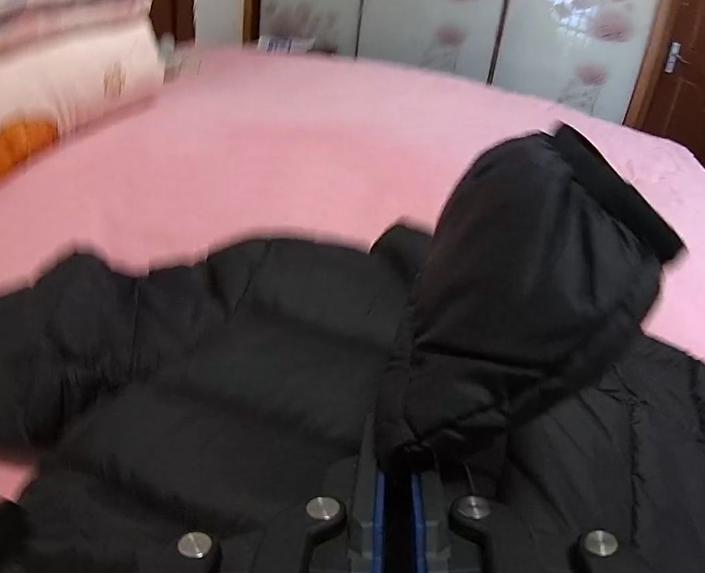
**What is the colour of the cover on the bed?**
Pink

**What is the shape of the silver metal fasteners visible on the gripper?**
Round

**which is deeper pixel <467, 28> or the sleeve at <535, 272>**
pixel <467, 28>

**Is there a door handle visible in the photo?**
Yes, a door handle is visible.

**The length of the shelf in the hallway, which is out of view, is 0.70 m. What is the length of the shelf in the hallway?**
0.70 m

